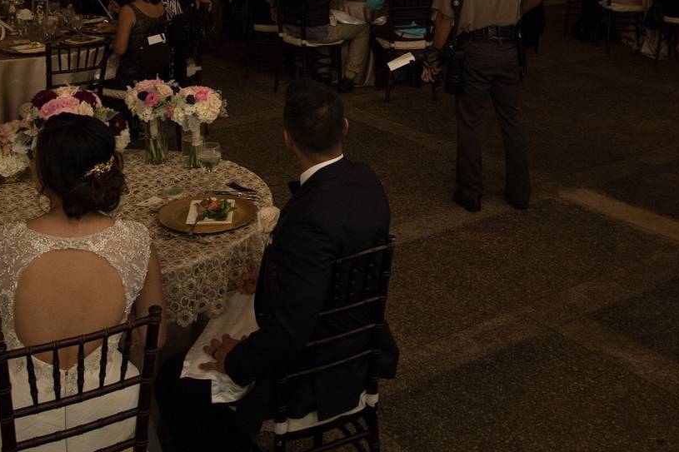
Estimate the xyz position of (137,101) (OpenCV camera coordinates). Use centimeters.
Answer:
(-77, -48, 340)

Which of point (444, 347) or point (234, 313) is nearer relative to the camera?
point (234, 313)

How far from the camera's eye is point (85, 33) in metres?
5.77

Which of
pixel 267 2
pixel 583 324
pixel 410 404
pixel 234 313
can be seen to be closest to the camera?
pixel 234 313

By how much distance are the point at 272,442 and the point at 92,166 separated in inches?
52.8

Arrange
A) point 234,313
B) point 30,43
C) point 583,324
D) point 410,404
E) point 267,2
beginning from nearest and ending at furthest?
point 234,313, point 410,404, point 583,324, point 30,43, point 267,2

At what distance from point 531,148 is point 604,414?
326 cm

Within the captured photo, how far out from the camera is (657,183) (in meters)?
5.68

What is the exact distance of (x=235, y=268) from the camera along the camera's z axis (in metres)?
2.82

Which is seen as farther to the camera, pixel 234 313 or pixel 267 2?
pixel 267 2

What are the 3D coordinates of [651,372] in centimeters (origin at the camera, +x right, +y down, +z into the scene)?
(126, 59, 362)

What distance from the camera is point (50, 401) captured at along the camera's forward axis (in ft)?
6.34

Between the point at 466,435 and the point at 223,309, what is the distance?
1020 mm

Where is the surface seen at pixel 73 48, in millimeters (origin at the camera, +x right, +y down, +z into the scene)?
(-1541, -1029, 5148)

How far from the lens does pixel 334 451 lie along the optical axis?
3.08 m

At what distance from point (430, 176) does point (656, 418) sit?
2.67 metres

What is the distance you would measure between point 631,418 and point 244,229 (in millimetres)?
1618

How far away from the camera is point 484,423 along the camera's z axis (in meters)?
3.26

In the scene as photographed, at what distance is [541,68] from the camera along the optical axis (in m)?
8.58

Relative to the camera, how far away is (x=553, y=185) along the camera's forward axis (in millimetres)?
5625

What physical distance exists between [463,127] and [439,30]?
57 cm

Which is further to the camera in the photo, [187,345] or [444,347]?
[444,347]

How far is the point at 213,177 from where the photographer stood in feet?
10.9
